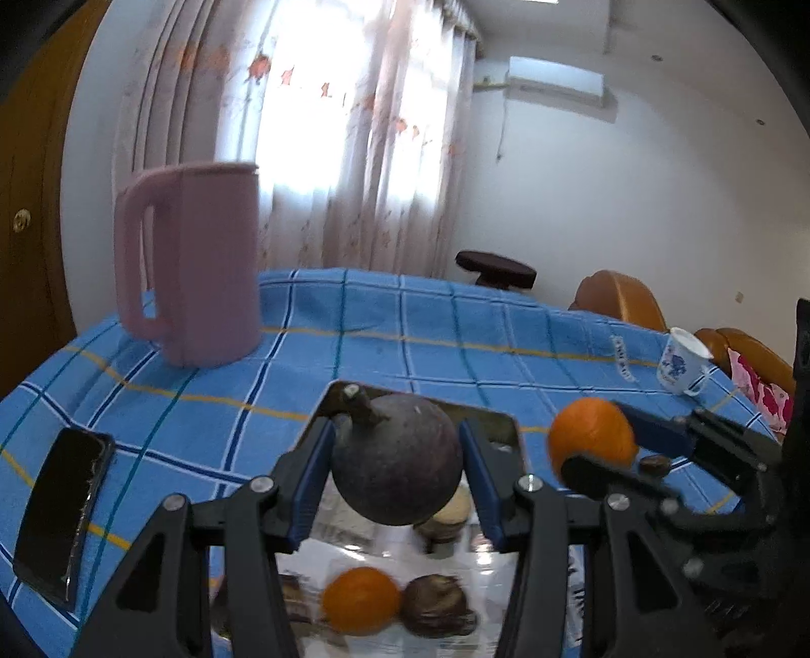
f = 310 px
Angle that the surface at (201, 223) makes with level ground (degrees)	89
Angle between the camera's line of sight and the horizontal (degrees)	25
